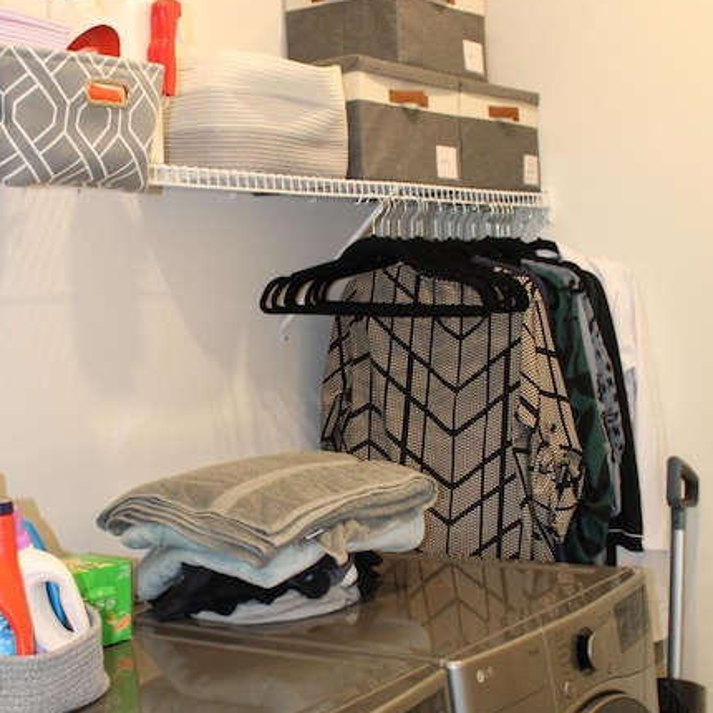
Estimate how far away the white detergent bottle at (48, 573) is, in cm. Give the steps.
Opposite edges: (16, 509), (46, 653)
True span ≈ 17.1 cm
Span in pixels = √((46 − 16)² + (653 − 509)²) = 147 px
Focal length ≈ 1270 px
Depth = focal length × true span / span in pixels = 1270 × 17.1 / 147 = 147.7 cm
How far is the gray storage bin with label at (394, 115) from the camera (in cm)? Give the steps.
Opposite edges: (401, 66), (401, 183)
True span ≈ 21.8 cm
Span in pixels = 183 − 66 = 117 px
Depth = focal length × true span / span in pixels = 1270 × 21.8 / 117 = 236.6 cm
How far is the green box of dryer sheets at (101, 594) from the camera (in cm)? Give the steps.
Opposite edges: (88, 554), (126, 642)
True span ≈ 13.3 cm
Span in pixels = √((126 − 88)² + (642 − 554)²) = 96 px
Depth = focal length × true span / span in pixels = 1270 × 13.3 / 96 = 175.9 cm
